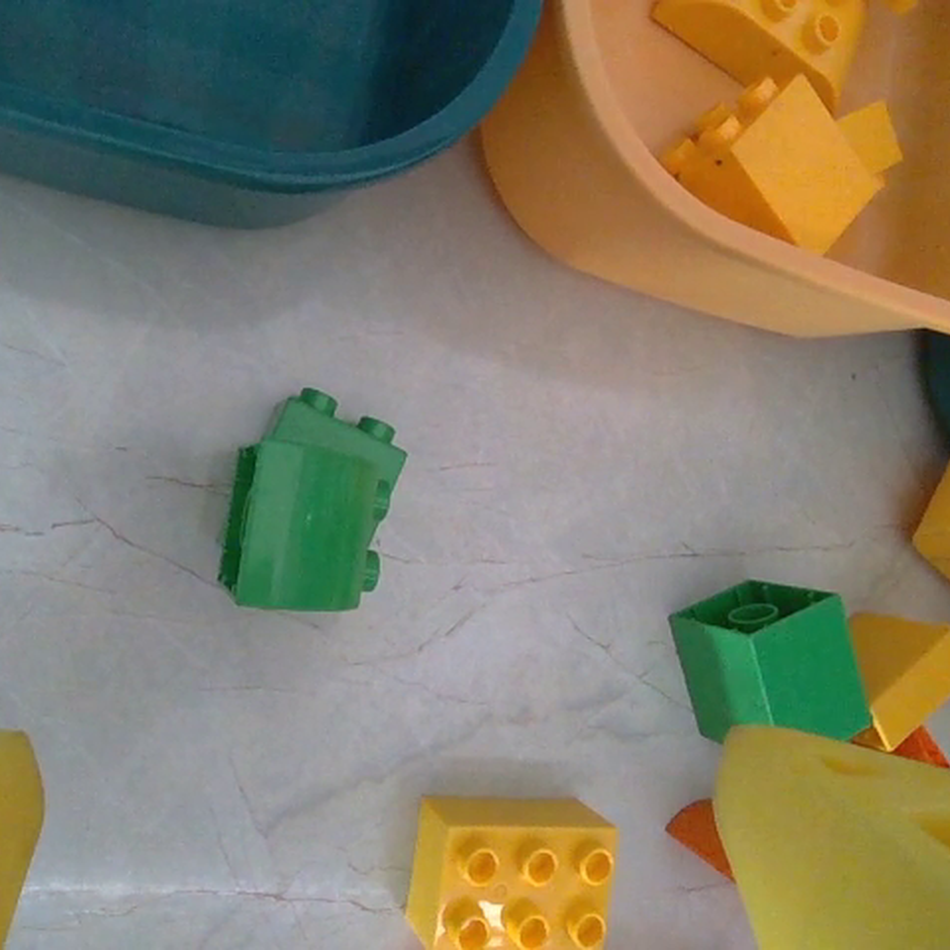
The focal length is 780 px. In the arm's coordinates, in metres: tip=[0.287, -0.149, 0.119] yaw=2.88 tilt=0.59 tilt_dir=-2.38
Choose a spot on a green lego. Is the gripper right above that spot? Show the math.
Green lego: pixel (313, 525)
Spot straight below the gripper: (235, 641)
Error right in the image ≈ 0.008 m
Error up in the image ≈ 0.028 m
Image right, in the arm's axes = (cos(yaw), sin(yaw)) = (cos(2.88), sin(2.88)) = (-0.966, 0.259)
Image up, in the arm's axes = (-sin(yaw), cos(yaw)) = (-0.259, -0.966)
Move = error right × image right + error up × image up = 0.008 × (-0.966, 0.259) + 0.028 × (-0.259, -0.966) = (-0.015, -0.025) m
Goal = tip + move = (0.287, -0.149) + (-0.015, -0.025) = (0.272, -0.174) m
Distance to move = √((-0.015)² + (-0.025)²) = 0.029 m
Lined up (within 0.02 m)? 0.029 ≥ 0.02, so no
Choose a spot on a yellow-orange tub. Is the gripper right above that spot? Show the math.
Yellow-orange tub: pixel (679, 218)
Spot straight below the gripper: (235, 641)
Error right in the image ≈ 0.074 m
Error up in the image ≈ 0.086 m
Image right, in the arm's axes = (cos(yaw), sin(yaw)) = (cos(2.88), sin(2.88)) = (-0.966, 0.259)
Image up, in the arm's axes = (-sin(yaw), cos(yaw)) = (-0.259, -0.966)
Move = error right × image right + error up × image up = 0.074 × (-0.966, 0.259) + 0.086 × (-0.259, -0.966) = (-0.094, -0.064) m
Goal = tip + move = (0.287, -0.149) + (-0.094, -0.064) = (0.193, -0.213) m
Distance to move = √((-0.094)² + (-0.064)²) = 0.114 m
Lined up (within 0.02 m)? 0.114 ≥ 0.02, so no
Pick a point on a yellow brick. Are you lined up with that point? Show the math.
Yellow brick: pixel (511, 871)
Spot straight below the gripper: (235, 641)
Error right in the image ≈ 0.063 m
Error up in the image ≈ -0.058 m
Image right, in the arm's axes = (cos(yaw), sin(yaw)) = (cos(2.88), sin(2.88)) = (-0.966, 0.259)
Image up, in the arm's axes = (-sin(yaw), cos(yaw)) = (-0.259, -0.966)
Move = error right × image right + error up × image up = 0.063 × (-0.966, 0.259) + (-0.058) × (-0.259, -0.966) = (-0.046, 0.072) m
Goal = tip + move = (0.287, -0.149) + (-0.046, 0.072) = (0.241, -0.077) m
Distance to move = √((-0.046)² + 0.072²) = 0.085 m
Lined up (within 0.02 m)? 0.085 ≥ 0.02, so no
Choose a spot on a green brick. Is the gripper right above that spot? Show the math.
Green brick: pixel (768, 660)
Spot straight below the gripper: (235, 641)
Error right in the image ≈ 0.130 m
Error up in the image ≈ -0.009 m
Image right, in the arm's axes = (cos(yaw), sin(yaw)) = (cos(2.88), sin(2.88)) = (-0.966, 0.259)
Image up, in the arm's axes = (-sin(yaw), cos(yaw)) = (-0.259, -0.966)
Move = error right × image right + error up × image up = 0.130 × (-0.966, 0.259) + (-0.009) × (-0.259, -0.966) = (-0.123, 0.042) m
Goal = tip + move = (0.287, -0.149) + (-0.123, 0.042) = (0.164, -0.107) m
Distance to move = √((-0.123)² + 0.042²) = 0.130 m
Lined up (within 0.02 m)? 0.130 ≥ 0.02, so no
